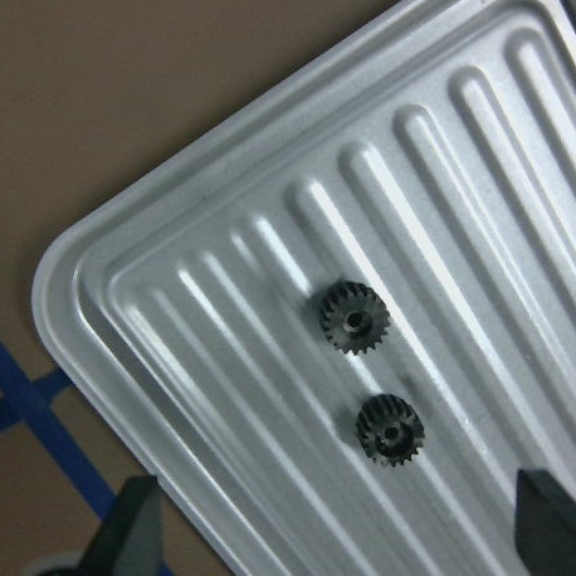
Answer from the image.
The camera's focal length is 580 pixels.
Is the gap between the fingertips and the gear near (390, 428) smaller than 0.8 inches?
No.
